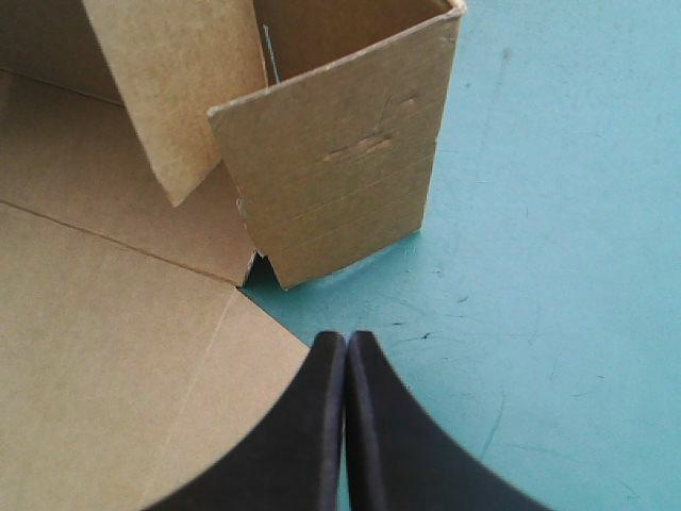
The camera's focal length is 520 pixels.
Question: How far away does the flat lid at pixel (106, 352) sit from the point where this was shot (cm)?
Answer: Close to 33.7 centimetres.

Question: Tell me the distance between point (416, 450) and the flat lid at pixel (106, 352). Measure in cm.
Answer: About 31.1 centimetres apart.

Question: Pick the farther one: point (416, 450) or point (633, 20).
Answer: Farther: point (633, 20)

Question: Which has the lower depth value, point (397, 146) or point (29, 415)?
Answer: Point (397, 146) is closer to the camera.

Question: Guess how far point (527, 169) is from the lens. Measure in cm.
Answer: Estimated at 35.4 centimetres.

